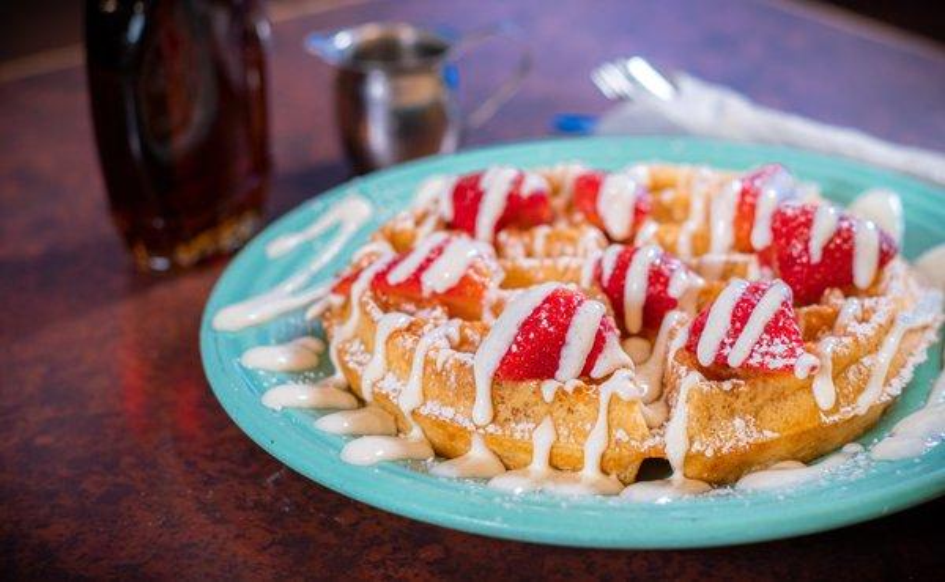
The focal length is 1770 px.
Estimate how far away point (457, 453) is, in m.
0.532
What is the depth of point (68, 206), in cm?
72.8
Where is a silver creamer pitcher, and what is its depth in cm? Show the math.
Location: (405, 88)
Endpoints: (336, 95), (525, 76)
Span in the image = √((525 - 336)² + (95 - 76)²) = 190 px
Real span ≈ 7.7 cm
Distance from the camera = focal length · real span / span in the image = 1770 · 7.7 / 190 = 71.7 cm
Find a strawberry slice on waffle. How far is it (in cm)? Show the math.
Location: (553, 337)
Endpoints: (484, 340), (618, 337)
Span in the image = √((618 - 484)² + (340 - 337)²) = 134 px
Real span ≈ 4.0 cm
Distance from the camera = focal length · real span / span in the image = 1770 · 4.0 / 134 = 52.8 cm
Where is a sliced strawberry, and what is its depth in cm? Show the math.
Location: (830, 260)
Endpoints: (764, 249), (892, 258)
Span in the image = √((892 - 764)² + (258 - 249)²) = 128 px
Real span ≈ 4.1 cm
Distance from the camera = focal length · real span / span in the image = 1770 · 4.1 / 128 = 56.7 cm
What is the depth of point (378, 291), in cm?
57.7
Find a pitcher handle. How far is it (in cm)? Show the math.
Location: (507, 82)
Endpoints: (490, 118), (501, 21)
Span in the image = √((501 - 490)² + (118 - 21)²) = 98 px
Real span ≈ 4.4 cm
Distance from the camera = focal length · real span / span in the image = 1770 · 4.4 / 98 = 79.5 cm
